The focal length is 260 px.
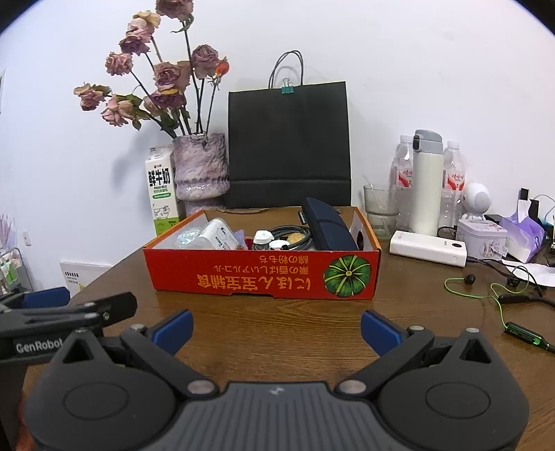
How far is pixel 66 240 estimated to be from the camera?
861 mm

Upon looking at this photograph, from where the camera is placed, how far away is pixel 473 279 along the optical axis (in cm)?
31.5

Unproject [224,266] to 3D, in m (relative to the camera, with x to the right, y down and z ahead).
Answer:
(-0.070, 0.022, 0.329)

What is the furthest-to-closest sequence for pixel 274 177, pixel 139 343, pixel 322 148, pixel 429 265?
pixel 274 177, pixel 322 148, pixel 429 265, pixel 139 343

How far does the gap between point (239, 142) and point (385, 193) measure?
31.9cm

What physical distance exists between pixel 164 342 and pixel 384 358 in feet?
0.274

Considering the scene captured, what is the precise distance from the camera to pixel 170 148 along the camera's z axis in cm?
57.0

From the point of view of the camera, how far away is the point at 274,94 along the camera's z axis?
46.7cm

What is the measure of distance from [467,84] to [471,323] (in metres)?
0.608

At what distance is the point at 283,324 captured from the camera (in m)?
0.290

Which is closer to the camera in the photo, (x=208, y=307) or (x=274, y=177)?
(x=208, y=307)

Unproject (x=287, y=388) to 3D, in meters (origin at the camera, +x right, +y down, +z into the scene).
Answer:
(0.002, 0.033, 0.055)

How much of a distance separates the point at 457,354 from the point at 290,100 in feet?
1.727

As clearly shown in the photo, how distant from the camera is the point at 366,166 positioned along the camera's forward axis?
577 millimetres

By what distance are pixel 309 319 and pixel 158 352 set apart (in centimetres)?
24.4

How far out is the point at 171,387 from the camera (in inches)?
2.17

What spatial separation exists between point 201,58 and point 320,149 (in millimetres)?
298

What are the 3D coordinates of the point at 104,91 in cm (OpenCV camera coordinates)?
(-41.6, -37.9, 42.4)

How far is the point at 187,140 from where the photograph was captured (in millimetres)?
496

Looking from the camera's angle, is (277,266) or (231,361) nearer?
(231,361)

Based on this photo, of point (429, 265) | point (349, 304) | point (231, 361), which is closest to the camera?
point (231, 361)

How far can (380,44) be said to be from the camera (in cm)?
44.4

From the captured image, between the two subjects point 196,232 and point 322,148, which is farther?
point 322,148
